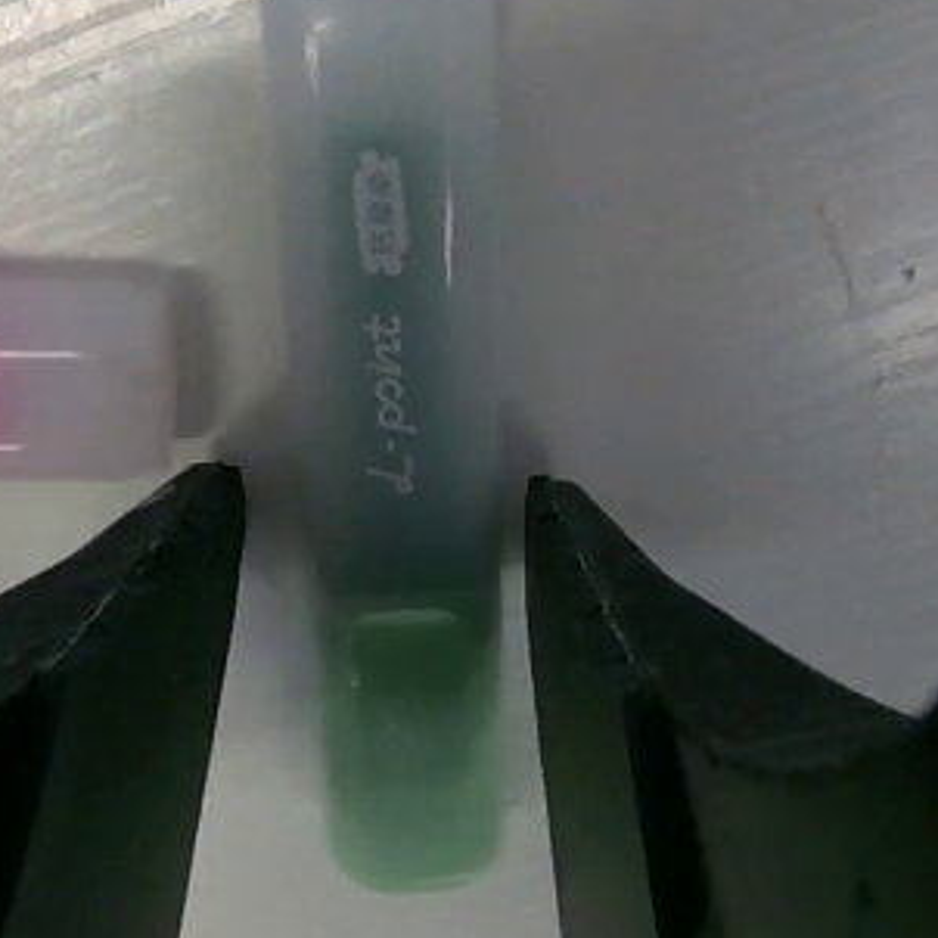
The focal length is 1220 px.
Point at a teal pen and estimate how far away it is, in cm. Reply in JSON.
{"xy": [380, 23], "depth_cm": 12.9}
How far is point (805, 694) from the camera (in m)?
0.08
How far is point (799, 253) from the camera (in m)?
0.14
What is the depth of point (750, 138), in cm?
13.7
